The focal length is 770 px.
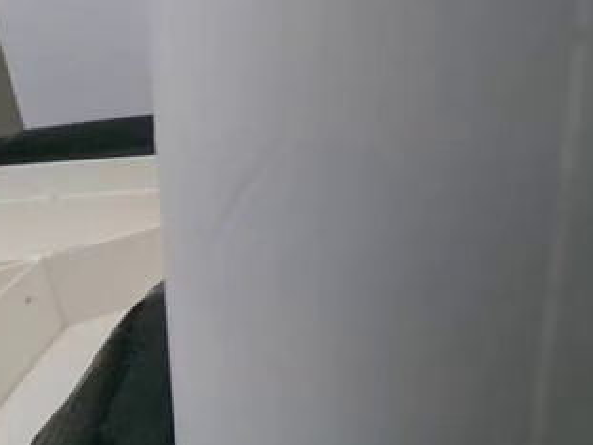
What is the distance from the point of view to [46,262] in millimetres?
299

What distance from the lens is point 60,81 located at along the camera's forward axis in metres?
0.613

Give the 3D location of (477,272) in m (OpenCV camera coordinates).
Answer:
(0.012, 0.003, 0.049)

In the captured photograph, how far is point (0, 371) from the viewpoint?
0.855ft

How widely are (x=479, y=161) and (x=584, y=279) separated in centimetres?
1.1

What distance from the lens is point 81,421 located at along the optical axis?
0.068 m

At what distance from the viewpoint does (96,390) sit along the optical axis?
0.233ft

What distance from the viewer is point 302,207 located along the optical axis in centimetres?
5.0

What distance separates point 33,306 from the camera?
287 millimetres

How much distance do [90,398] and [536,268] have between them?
43 mm

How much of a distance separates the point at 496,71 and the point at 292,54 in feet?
0.040

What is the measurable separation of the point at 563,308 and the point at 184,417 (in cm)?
2.9

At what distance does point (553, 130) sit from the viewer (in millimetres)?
45

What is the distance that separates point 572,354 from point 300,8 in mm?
29

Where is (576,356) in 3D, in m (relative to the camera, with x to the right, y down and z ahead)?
(0.019, 0.009, 0.051)

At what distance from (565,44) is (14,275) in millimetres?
279

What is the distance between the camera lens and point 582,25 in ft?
0.142

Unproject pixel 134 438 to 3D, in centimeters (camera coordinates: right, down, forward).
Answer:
(-1.3, 1.8, 6.4)
